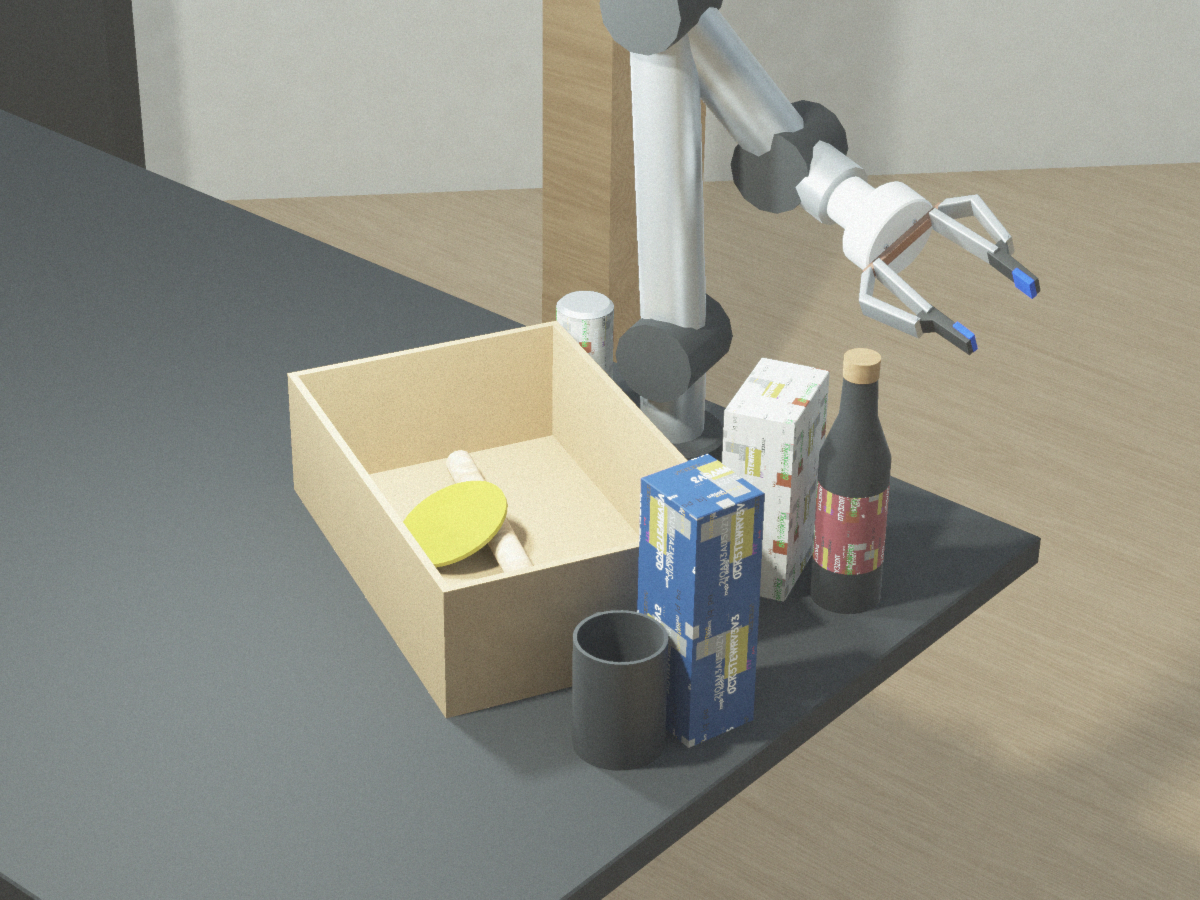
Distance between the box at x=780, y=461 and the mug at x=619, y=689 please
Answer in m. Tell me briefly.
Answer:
Roughly 0.28 meters.
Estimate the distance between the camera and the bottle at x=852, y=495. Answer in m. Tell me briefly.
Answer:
Roughly 2.10 meters.
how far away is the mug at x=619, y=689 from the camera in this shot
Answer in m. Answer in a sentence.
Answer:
The depth is 1.93 meters.
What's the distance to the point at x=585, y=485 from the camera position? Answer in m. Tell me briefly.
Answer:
Around 2.33 meters.
